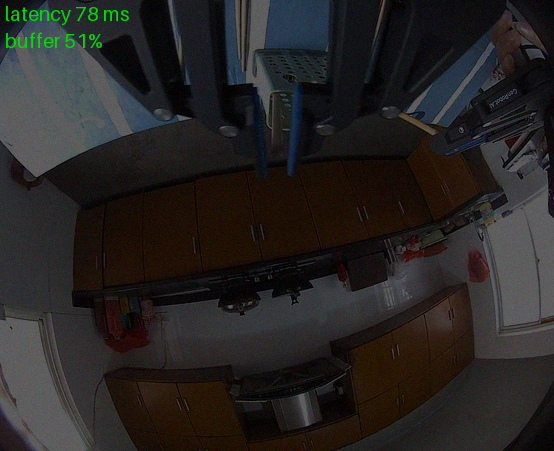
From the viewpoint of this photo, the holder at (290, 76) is 22 centimetres away.
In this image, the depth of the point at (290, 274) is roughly 153 centimetres.
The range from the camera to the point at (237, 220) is 137 centimetres.
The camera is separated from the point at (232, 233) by 133 centimetres.
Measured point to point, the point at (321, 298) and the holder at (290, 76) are 182 centimetres apart.
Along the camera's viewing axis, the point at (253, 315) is 169 centimetres out.
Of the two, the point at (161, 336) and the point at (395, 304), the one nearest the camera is the point at (161, 336).
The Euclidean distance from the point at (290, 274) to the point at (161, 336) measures 129 centimetres.
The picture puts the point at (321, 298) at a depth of 180 centimetres.
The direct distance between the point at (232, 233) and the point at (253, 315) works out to 80 centimetres.
